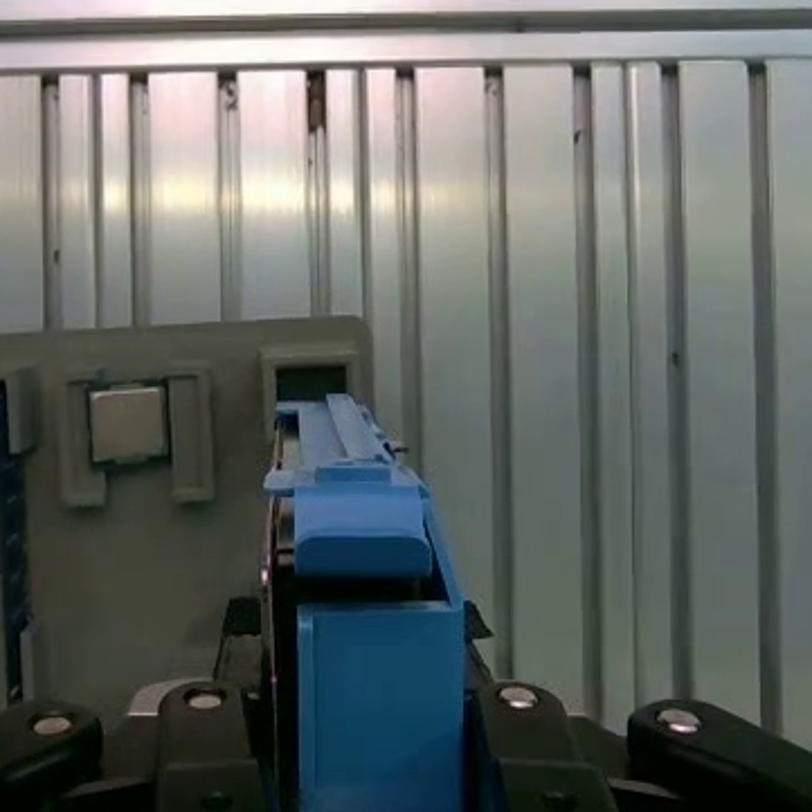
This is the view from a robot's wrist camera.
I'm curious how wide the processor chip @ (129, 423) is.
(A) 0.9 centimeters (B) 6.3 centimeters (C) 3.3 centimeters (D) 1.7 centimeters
C
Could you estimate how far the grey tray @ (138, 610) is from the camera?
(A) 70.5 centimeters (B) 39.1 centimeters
B
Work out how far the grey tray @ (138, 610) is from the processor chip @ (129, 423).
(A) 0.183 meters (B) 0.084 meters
B
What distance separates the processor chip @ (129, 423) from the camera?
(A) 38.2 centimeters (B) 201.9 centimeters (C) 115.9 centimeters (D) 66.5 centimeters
A
